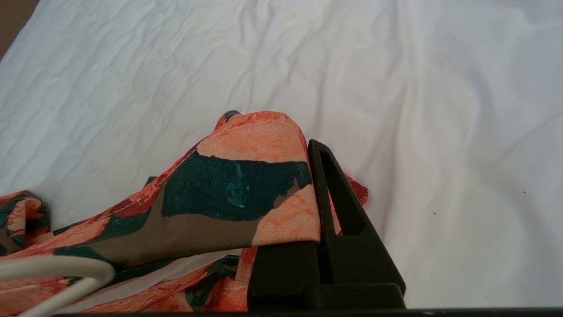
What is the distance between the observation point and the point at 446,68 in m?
0.220

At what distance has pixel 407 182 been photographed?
0.216 metres

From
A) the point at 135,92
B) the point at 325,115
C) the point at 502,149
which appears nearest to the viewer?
the point at 502,149

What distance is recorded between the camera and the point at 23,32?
0.618 metres

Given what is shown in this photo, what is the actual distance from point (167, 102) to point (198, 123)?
0.068 m

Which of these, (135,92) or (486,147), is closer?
(486,147)

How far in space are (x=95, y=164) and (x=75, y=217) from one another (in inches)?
3.06

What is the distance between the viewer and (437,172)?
8.12 inches

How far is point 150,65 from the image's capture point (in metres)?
0.421

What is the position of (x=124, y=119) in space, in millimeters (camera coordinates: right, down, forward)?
(-227, -58, 404)

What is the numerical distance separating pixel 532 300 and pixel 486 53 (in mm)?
169

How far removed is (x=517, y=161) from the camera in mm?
186

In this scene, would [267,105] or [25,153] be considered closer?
[267,105]

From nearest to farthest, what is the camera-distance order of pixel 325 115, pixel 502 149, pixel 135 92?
pixel 502 149, pixel 325 115, pixel 135 92

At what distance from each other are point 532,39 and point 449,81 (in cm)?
5.6

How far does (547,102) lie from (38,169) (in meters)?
0.650

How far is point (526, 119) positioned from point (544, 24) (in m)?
0.069

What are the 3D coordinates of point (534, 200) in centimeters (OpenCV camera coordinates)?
(16.0, 2.6, 17.8)

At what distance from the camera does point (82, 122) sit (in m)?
0.452

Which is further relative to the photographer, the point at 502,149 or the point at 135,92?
the point at 135,92

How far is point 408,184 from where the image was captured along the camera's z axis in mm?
215

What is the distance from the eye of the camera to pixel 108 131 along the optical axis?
1.355 ft

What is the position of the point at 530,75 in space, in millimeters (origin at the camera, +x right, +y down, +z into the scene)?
(171, -58, 193)
